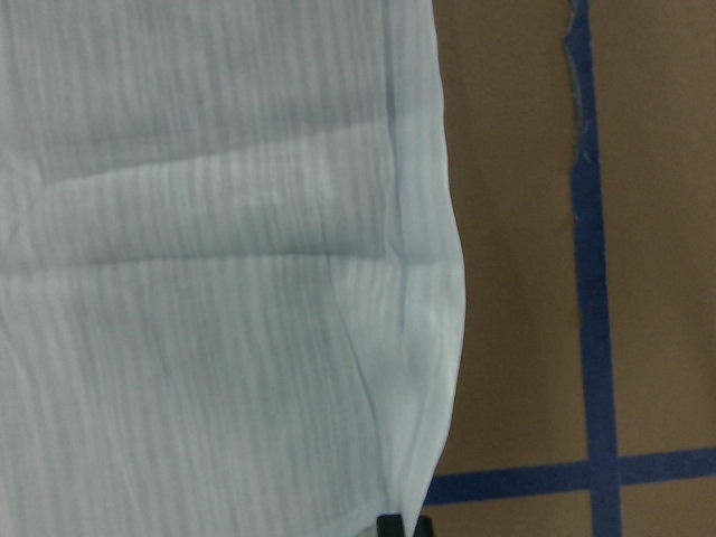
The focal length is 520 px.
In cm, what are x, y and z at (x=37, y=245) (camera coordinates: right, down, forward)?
(-10.1, -0.7, 16.2)

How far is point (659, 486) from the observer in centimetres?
17.3

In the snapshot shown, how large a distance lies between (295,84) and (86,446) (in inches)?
5.27

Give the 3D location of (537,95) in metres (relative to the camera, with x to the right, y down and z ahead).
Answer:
(0.057, -0.055, 0.165)

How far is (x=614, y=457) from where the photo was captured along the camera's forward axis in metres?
0.172

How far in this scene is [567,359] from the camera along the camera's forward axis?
0.170 metres

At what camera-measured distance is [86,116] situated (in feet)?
0.528

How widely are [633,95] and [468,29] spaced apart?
57 millimetres

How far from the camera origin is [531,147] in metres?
0.166

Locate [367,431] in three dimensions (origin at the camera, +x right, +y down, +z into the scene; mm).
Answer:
(3, 53, 168)

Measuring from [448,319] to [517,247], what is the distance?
0.108ft

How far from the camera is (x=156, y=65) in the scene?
6.33 inches

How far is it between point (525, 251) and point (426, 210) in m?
0.036

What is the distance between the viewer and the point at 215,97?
0.530 feet

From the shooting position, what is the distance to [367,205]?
162mm

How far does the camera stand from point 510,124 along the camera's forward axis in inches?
6.51

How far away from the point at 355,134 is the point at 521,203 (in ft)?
0.189

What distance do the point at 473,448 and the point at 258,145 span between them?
0.394ft
